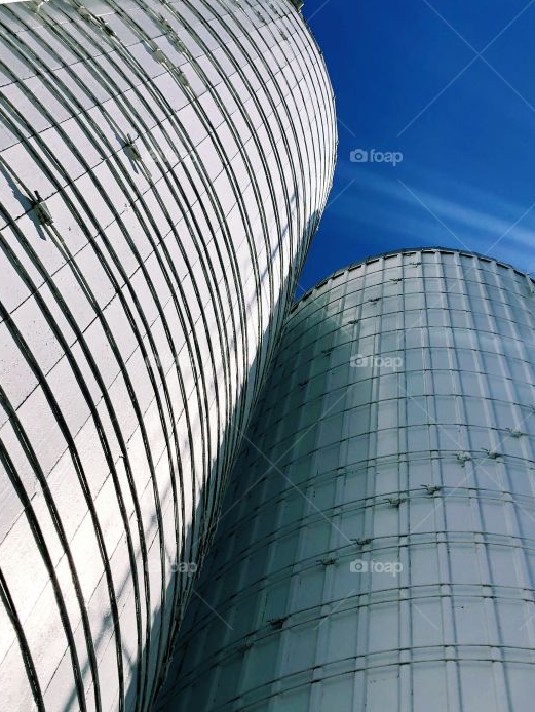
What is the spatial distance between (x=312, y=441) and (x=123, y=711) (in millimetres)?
11918

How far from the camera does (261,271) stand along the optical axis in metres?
24.6

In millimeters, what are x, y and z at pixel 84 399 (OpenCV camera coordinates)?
(-2835, 663, 13819)

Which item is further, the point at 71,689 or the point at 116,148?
the point at 116,148

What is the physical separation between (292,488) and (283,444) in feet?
8.34

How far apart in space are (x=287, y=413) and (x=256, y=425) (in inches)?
60.8

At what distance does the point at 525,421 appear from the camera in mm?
24134

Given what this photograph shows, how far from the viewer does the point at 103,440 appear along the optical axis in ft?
46.5

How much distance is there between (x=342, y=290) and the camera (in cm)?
3539

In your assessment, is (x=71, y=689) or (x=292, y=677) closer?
(x=71, y=689)

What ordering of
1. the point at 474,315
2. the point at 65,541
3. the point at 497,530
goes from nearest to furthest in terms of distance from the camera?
1. the point at 65,541
2. the point at 497,530
3. the point at 474,315

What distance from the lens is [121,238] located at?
16.5 meters

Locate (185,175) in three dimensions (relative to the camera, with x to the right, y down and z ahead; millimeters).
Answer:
(-1944, -4328, 20471)

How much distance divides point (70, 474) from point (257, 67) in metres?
19.5

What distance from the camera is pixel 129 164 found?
1799 centimetres

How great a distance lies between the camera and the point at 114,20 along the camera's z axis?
2128cm

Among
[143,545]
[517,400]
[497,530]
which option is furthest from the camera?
[517,400]

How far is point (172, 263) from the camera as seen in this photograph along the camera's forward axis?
1831cm

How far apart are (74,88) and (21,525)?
31.5 feet

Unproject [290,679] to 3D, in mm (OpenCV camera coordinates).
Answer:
(491, 6438, 17495)

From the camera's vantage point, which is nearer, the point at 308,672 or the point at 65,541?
the point at 65,541

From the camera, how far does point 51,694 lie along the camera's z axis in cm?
1208

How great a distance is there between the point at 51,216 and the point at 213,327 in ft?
21.0
